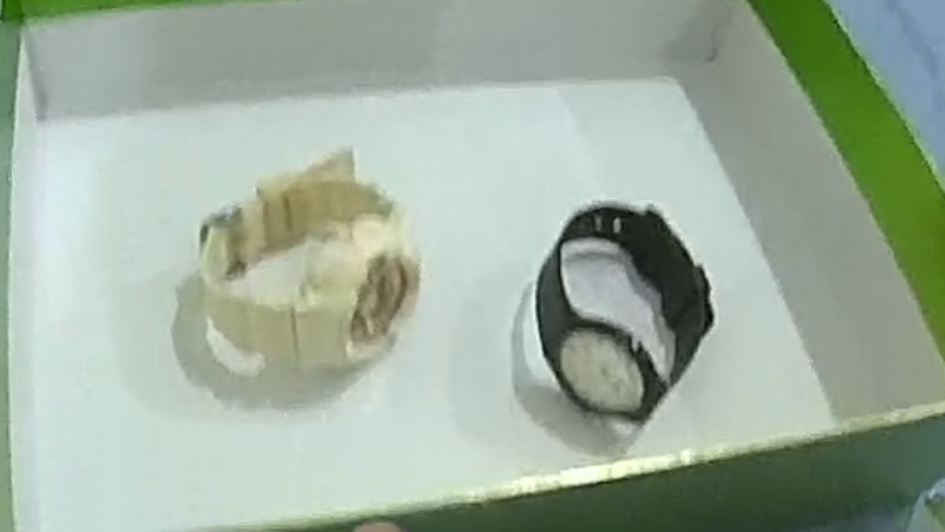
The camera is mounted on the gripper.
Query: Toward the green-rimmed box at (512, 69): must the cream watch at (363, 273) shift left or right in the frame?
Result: right
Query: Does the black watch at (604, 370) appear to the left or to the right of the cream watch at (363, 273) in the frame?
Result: right
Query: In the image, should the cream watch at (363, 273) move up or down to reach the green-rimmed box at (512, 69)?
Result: up
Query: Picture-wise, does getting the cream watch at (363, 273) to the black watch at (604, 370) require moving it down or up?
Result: down
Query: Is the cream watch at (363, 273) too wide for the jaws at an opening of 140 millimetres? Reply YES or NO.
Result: NO.
